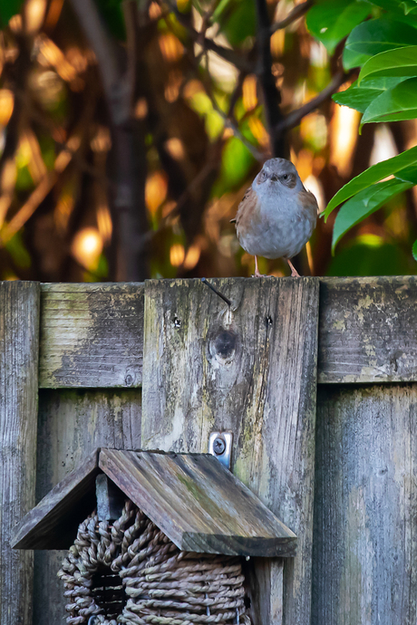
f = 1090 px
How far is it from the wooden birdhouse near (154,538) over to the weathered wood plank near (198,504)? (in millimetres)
approximately 42 mm
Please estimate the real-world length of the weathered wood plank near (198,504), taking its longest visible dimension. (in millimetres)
approximately 162 mm
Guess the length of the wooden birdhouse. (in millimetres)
approximately 210 mm
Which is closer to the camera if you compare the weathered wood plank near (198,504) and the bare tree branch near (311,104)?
the weathered wood plank
